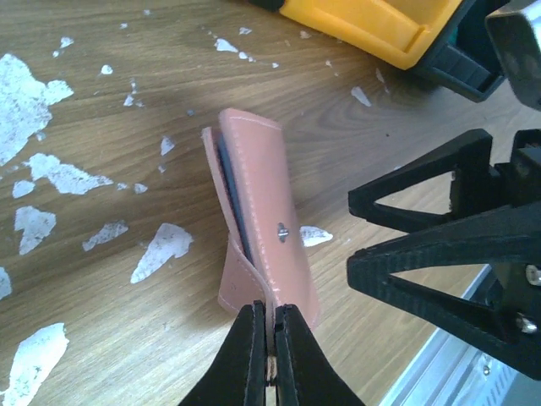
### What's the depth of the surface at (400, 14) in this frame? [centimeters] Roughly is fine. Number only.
21

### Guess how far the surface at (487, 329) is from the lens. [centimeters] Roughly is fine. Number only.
12

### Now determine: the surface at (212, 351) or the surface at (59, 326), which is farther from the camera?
surface at (212, 351)

